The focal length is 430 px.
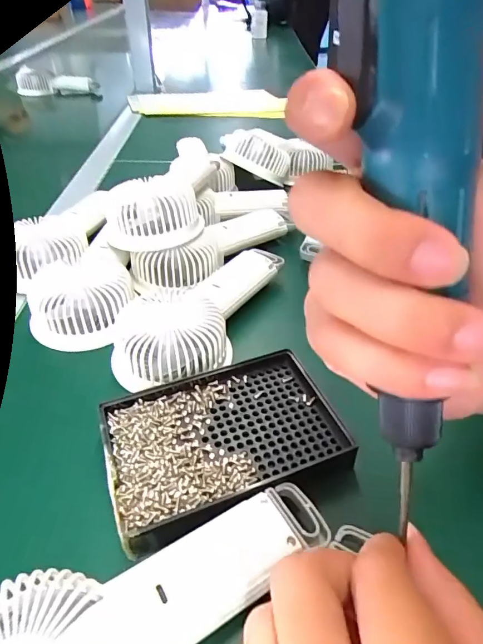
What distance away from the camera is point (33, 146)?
1.229 meters

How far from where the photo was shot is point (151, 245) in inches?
14.45

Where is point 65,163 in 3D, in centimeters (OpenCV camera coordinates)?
(-54.0, -48.5, 130.8)

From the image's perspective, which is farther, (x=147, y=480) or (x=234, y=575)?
(x=147, y=480)

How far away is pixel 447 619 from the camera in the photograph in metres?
0.138

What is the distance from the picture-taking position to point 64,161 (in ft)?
4.267

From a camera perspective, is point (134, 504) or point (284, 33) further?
point (284, 33)

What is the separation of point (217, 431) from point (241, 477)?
1.39 inches

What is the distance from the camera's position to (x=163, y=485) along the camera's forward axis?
0.232 metres

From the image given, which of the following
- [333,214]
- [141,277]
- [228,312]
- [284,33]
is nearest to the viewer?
[333,214]

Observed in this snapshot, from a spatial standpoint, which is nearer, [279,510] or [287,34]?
[279,510]

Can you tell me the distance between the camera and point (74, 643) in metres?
0.163

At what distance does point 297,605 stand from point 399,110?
0.144 meters

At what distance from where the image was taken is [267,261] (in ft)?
1.276

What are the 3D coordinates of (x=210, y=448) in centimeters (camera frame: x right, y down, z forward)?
(-1.9, 7.6, 25.6)

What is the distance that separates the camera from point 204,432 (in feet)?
0.869

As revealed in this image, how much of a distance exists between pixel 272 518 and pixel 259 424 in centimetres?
6.7

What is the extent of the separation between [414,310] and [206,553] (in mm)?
154

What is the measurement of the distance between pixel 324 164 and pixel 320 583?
21.13 inches

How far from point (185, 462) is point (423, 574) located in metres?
0.135

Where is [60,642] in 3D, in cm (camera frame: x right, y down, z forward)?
(-6.9, 12.2, 16.2)

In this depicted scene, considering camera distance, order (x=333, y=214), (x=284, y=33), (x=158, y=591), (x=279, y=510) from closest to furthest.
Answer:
1. (x=333, y=214)
2. (x=158, y=591)
3. (x=279, y=510)
4. (x=284, y=33)

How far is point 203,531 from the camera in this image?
211 millimetres
